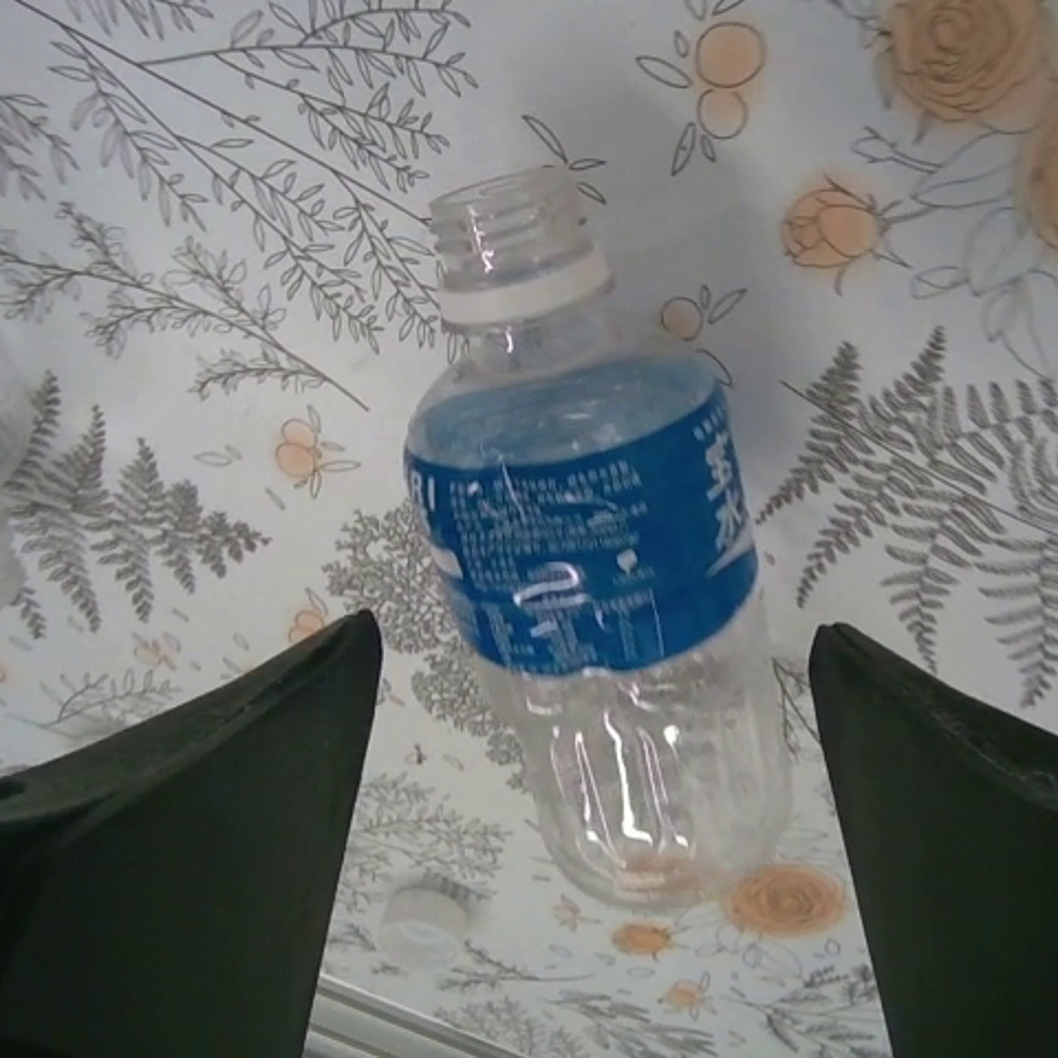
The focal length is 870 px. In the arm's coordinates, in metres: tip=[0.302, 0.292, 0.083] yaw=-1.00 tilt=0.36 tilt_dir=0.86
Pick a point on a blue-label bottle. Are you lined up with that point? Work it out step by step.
Blue-label bottle: at (589, 552)
Spot straight below the gripper: (598, 611)
Error right in the picture ≈ -0.002 m
Error up in the picture ≈ 0.012 m
Picture right, in the arm's axes = (cos(yaw), sin(yaw)) = (cos(-1.00), sin(-1.00)) = (0.540, -0.841)
Picture up, in the arm's axes = (-sin(yaw), cos(yaw)) = (0.841, 0.540)
Move = error right × picture right + error up × picture up = -0.002 × (0.540, -0.841) + 0.012 × (0.841, 0.540) = (0.009, 0.008) m
Target = tip + move = (0.302, 0.292) + (0.009, 0.008) = (0.311, 0.300) m
Distance to move = √(0.009² + 0.008²) = 0.012 m
Lined up (within 0.02 m)? 0.012 < 0.02, so yes
